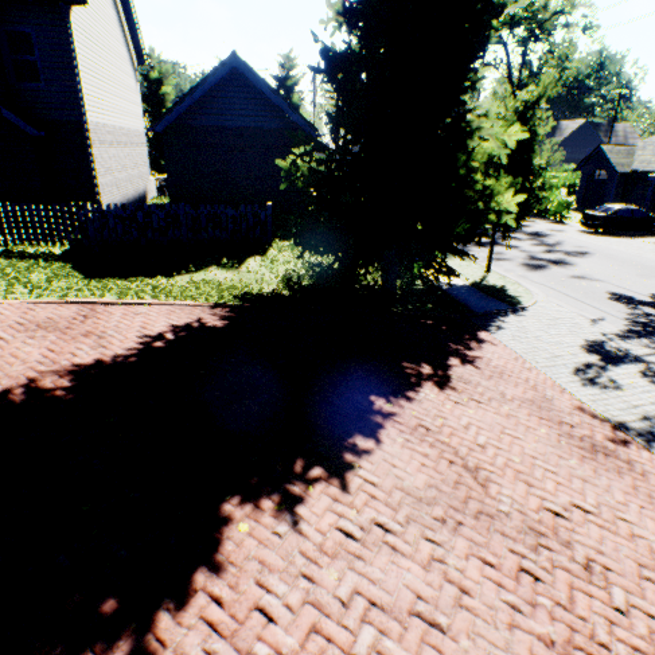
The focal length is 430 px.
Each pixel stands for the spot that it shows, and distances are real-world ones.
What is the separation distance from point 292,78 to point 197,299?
116ft

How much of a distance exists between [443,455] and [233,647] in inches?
142

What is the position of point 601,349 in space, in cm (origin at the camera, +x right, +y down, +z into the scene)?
(658, 51, 1017)

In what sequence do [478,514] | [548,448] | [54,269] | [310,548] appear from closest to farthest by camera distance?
[310,548] < [478,514] < [548,448] < [54,269]

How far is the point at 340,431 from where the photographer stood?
6236 millimetres

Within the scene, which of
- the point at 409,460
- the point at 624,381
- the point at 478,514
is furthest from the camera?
the point at 624,381

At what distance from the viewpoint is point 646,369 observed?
9.17 meters

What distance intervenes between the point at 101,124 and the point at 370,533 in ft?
56.7

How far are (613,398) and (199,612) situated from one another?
317 inches

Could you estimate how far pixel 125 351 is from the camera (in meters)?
7.71

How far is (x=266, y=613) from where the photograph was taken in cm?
365

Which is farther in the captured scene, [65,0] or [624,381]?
[65,0]

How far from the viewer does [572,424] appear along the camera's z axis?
728cm

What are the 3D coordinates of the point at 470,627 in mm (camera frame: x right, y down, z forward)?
(1243, 2600, 3758)

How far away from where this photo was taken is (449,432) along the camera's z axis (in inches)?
259

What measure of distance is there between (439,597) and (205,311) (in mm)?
7683

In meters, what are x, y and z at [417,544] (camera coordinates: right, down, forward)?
(0.95, 2.26, 4.52)

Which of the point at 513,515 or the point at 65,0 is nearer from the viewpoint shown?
the point at 513,515

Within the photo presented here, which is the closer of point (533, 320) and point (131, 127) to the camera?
point (533, 320)

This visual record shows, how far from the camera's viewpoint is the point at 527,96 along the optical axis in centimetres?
1337

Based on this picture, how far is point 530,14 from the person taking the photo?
3300cm

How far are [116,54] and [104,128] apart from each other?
4.90 m

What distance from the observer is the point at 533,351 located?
10081 millimetres
